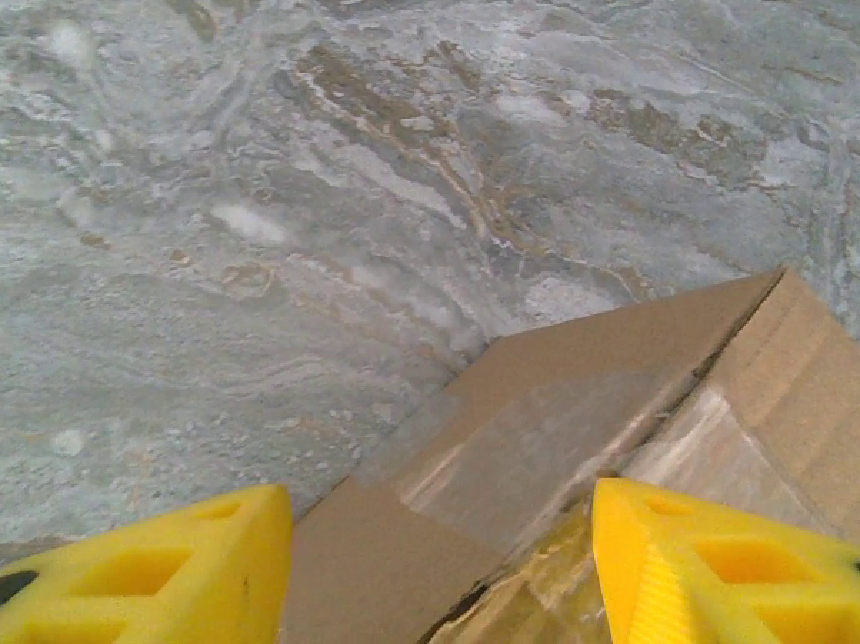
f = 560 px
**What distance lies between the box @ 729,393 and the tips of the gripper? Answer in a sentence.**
From the end effector fingertips to the box @ 729,393 it is 0.065 meters.

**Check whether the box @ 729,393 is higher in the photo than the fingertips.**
Yes.

